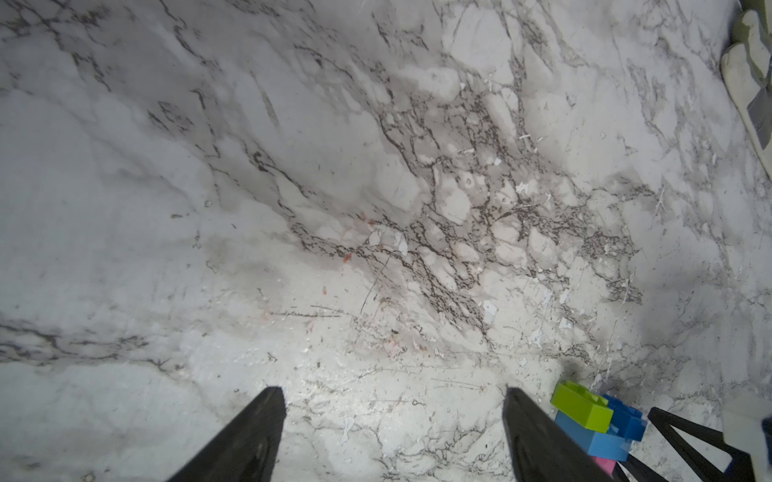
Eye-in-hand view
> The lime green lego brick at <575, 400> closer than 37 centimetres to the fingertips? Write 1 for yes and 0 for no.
1
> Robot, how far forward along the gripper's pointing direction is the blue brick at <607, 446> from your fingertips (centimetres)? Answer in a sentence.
The along-axis distance from the fingertips to the blue brick at <607, 446> works out to 7.0 centimetres.
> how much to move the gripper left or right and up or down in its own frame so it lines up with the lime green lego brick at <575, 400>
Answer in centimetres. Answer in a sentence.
The alignment correction needed for the lime green lego brick at <575, 400> in gripper coordinates is 15.7 centimetres right and 12.4 centimetres down.
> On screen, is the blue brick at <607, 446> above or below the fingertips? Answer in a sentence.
In the picture, the blue brick at <607, 446> is below the fingertips.
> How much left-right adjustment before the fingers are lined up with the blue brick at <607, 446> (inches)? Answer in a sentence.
Taken left-right from the claw, the blue brick at <607, 446> is located 7.3 inches right.
